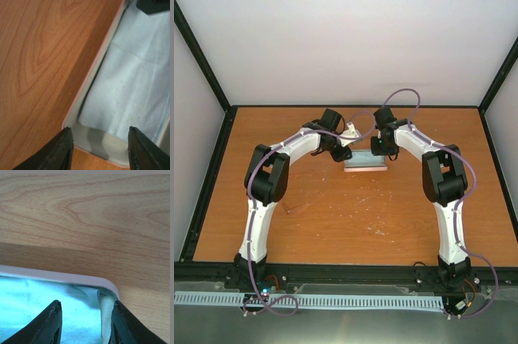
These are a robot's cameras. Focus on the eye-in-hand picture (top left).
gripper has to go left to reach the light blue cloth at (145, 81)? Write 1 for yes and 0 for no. 0
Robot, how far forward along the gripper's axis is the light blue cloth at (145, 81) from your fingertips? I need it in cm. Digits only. 4.0
